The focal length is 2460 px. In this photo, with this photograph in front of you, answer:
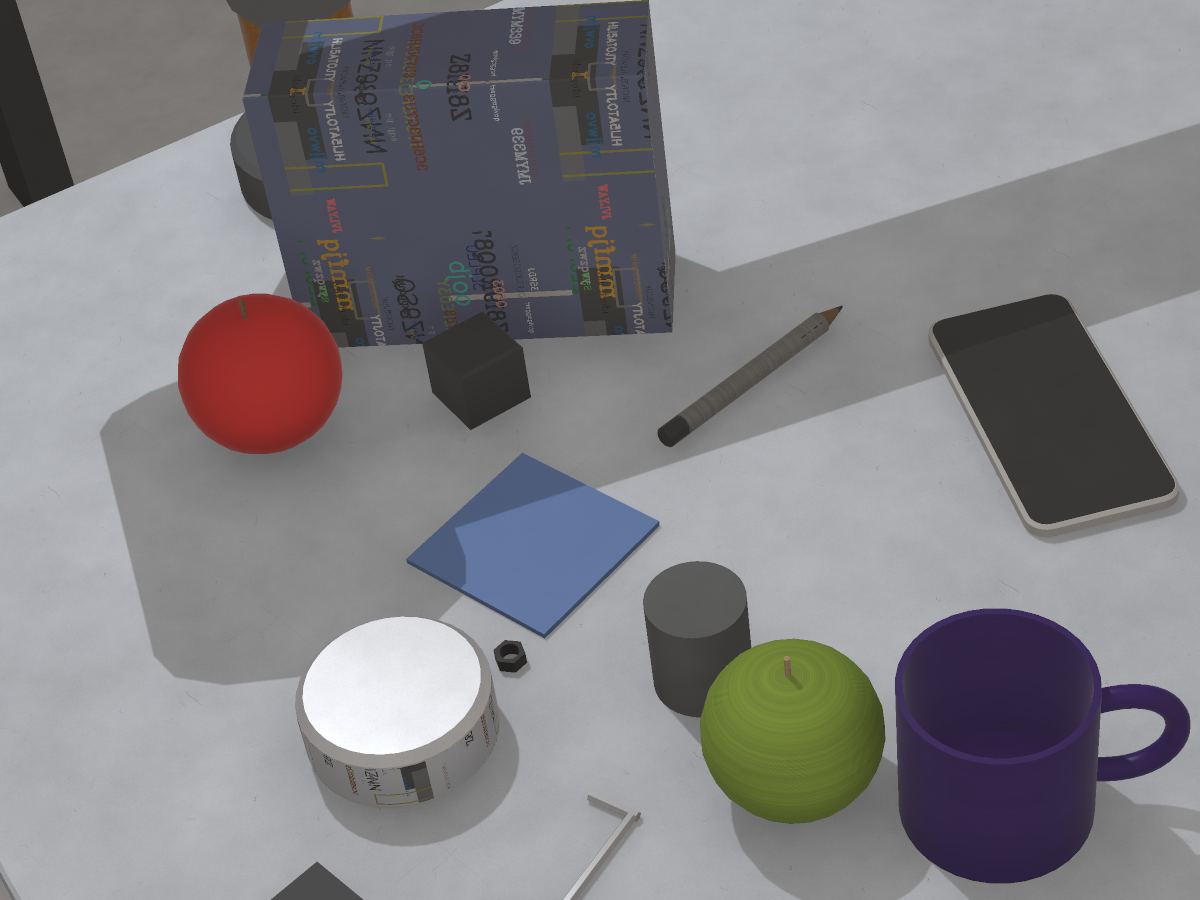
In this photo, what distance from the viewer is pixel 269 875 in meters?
1.03

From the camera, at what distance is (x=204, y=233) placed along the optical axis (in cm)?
134.8

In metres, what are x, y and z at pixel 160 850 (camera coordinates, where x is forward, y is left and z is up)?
(1.044, 0.186, -0.170)

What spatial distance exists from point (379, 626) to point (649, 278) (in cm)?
25.1

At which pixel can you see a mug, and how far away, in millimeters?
(1010,712), 1031 millimeters

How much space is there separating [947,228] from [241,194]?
15.40 inches

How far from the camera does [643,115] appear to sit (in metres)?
1.15

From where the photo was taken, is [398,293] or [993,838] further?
[398,293]

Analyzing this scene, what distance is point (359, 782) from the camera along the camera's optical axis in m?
1.03

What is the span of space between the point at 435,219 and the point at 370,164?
4.4 cm

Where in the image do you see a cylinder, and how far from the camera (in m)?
(694, 630), 1.033 m

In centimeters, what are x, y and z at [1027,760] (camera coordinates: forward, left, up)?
(93.6, -16.3, -11.8)

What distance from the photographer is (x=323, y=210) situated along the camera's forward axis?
3.949 ft

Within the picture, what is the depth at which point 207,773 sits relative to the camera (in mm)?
1072

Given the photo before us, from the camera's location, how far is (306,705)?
1.05 meters

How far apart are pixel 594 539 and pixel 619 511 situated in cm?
2.1

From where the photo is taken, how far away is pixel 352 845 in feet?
3.40

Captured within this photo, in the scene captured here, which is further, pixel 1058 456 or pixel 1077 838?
pixel 1058 456

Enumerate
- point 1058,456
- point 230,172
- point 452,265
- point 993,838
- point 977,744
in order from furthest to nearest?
point 230,172, point 452,265, point 1058,456, point 977,744, point 993,838
